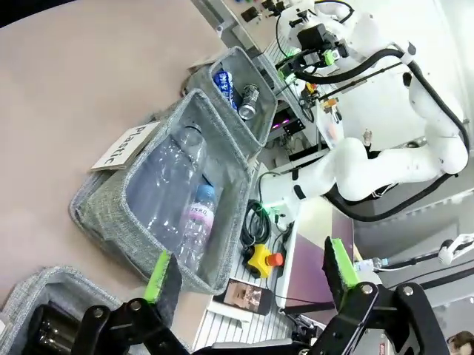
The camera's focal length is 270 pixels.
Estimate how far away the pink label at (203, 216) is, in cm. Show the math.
Real size ≈ 4.5 cm
Opposite edges: (190, 207), (212, 222)
Size in the image = √((212 - 190)² + (222 - 207)²) = 27 px
Depth = focal length · real size / size in the image = 270 · 4.5 / 27 = 45.0 cm
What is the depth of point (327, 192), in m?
0.93
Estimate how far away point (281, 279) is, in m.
0.85
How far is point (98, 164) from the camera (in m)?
0.35
